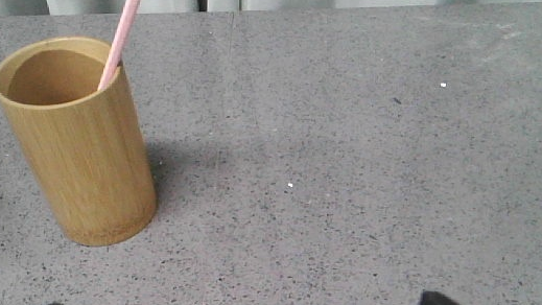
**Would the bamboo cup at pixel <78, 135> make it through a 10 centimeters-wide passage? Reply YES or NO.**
YES

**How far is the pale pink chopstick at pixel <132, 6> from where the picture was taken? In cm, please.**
29.2 centimeters

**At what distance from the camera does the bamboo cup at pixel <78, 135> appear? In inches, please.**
12.1 inches

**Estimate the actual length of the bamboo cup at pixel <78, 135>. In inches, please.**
5.7 inches

